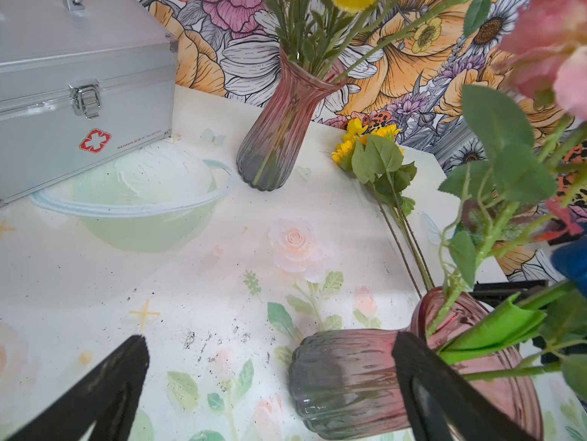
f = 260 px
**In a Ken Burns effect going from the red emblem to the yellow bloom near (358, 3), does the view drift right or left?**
right

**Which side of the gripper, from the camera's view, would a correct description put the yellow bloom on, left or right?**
right

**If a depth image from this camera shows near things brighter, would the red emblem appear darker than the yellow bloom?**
yes

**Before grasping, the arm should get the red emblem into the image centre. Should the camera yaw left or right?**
left

